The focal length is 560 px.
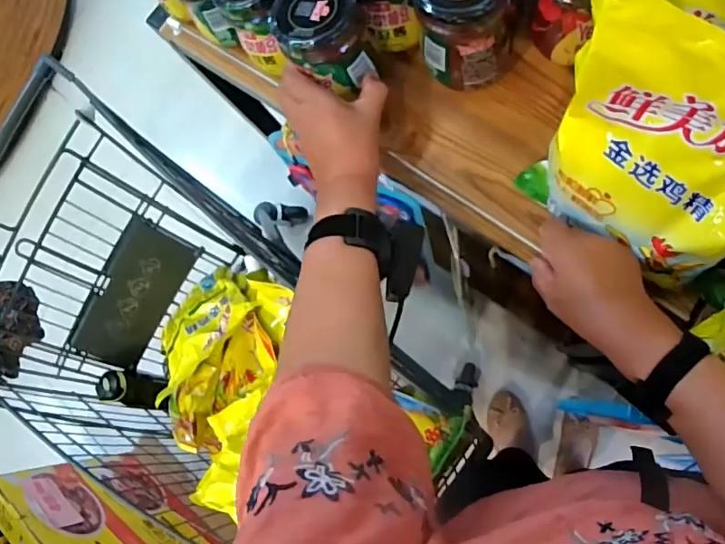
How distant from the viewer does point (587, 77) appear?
0.363m

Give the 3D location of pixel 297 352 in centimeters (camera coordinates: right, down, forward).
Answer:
(-4.8, 5.9, 40.4)

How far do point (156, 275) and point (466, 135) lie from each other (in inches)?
23.77

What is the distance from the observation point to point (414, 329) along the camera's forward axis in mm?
1479

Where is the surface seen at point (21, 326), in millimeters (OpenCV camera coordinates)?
(-547, 89, 763)

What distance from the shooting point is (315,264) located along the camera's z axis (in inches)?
17.39

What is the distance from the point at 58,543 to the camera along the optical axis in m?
0.954

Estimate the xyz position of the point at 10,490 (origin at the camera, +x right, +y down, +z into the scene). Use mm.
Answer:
(-781, 467, 965)

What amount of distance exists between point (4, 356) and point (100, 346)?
0.198 m

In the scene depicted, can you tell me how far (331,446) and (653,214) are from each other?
0.308 metres

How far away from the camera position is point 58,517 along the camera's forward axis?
1038 mm

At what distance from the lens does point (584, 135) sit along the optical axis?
1.338ft

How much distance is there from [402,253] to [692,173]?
25.4 centimetres

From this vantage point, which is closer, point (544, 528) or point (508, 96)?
point (544, 528)

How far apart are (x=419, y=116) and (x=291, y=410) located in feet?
1.180

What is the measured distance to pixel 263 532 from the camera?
0.858ft

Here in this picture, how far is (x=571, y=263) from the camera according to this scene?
1.417 feet

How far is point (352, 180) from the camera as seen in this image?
1.568ft

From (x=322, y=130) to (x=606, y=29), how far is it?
266mm
